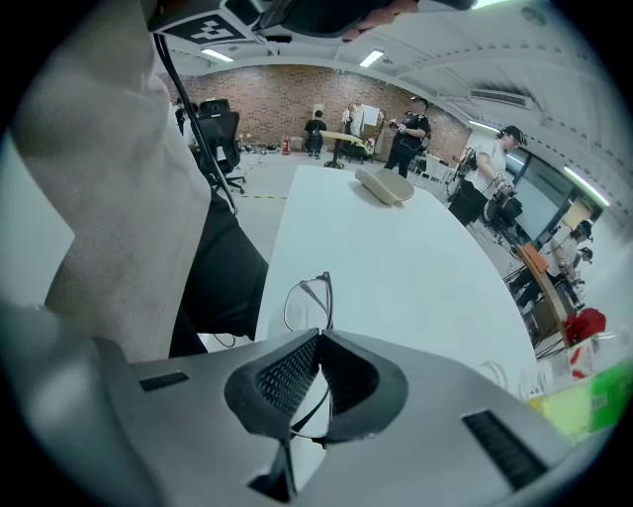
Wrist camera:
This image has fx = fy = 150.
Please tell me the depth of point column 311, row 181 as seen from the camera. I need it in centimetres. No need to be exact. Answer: 41 cm.
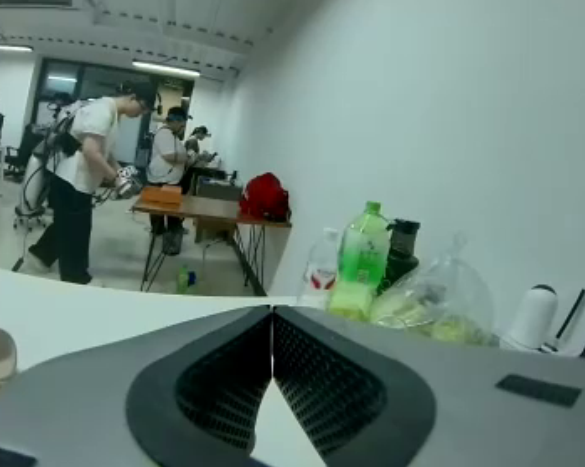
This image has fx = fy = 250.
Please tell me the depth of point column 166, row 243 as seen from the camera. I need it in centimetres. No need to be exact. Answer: 239 cm.
